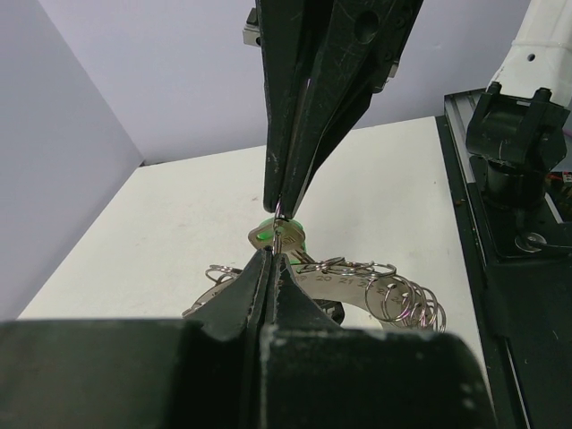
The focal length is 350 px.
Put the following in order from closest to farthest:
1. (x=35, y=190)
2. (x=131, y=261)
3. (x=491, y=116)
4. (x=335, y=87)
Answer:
(x=335, y=87) < (x=491, y=116) < (x=131, y=261) < (x=35, y=190)

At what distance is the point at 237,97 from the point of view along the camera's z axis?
30.11 inches

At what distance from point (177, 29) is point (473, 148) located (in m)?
0.591

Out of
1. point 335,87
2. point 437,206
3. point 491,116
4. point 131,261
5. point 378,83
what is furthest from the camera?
point 131,261

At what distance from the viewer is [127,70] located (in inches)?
30.42

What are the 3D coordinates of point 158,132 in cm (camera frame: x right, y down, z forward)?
(-31.7, -20.3, 87.5)

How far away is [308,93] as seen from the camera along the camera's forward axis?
133 mm

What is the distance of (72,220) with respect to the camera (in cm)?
71.9

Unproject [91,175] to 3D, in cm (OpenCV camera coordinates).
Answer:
(-43.2, -8.7, 77.6)

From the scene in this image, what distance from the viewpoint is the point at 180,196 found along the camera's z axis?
0.721 m

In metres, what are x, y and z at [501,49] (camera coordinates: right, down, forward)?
(0.373, -0.285, 0.607)

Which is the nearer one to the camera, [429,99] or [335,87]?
[335,87]

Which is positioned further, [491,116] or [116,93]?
[116,93]

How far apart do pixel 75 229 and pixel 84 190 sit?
0.089m

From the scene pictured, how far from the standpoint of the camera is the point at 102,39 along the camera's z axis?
0.734 metres

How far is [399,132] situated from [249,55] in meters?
0.329

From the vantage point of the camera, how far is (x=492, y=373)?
0.322m

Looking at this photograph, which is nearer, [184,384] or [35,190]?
[184,384]

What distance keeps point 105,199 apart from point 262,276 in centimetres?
80.4

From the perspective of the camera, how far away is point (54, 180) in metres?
0.690

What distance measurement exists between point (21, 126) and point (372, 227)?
65.1 cm

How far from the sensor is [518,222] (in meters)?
0.417

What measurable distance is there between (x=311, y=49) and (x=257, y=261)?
7.9 centimetres
